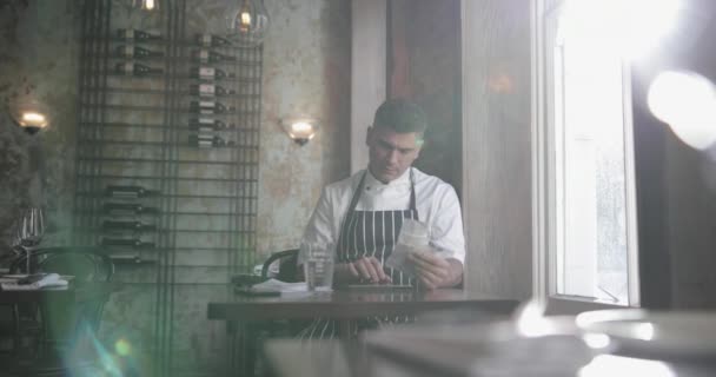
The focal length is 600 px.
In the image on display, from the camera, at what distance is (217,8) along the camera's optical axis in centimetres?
623

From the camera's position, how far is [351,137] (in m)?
6.21

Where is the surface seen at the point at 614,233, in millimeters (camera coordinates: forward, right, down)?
(2662, 1133, 201)

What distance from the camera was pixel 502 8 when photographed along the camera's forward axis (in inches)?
135

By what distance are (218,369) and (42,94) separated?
10.5ft

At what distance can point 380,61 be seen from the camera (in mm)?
6172

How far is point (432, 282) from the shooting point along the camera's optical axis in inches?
100

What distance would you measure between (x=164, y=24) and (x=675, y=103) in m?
5.34

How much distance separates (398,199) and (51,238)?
12.8 feet

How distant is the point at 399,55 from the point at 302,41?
1434 millimetres

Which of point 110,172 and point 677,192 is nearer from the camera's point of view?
point 677,192

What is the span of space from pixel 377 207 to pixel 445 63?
132 cm

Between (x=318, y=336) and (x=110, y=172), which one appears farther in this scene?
(x=110, y=172)

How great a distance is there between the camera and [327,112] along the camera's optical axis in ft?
21.1

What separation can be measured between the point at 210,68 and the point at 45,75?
1607mm

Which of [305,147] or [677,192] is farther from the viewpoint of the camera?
[305,147]

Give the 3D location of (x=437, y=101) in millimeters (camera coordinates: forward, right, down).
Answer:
(4391, 580, -632)

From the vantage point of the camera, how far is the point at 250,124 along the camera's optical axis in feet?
20.3

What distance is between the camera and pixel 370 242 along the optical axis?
3.43 meters

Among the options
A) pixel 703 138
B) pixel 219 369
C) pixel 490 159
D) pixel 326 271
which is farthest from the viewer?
pixel 219 369

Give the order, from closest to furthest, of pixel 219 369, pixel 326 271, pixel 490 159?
pixel 326 271 < pixel 490 159 < pixel 219 369

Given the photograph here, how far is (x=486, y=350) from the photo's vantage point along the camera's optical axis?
0.94ft

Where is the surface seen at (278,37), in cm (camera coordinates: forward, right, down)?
(639, -84, -161)
